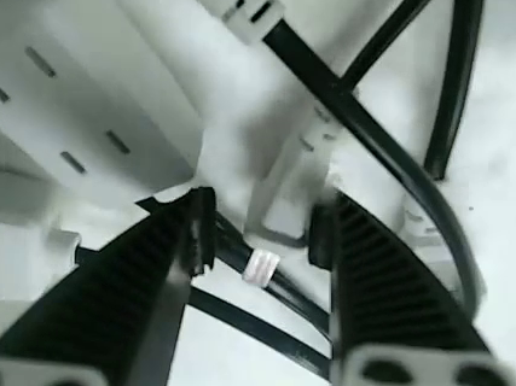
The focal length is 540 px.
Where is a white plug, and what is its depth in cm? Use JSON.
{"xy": [52, 62], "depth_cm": 9.6}
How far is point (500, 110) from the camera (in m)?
0.115
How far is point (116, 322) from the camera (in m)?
0.089
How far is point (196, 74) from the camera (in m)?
0.118
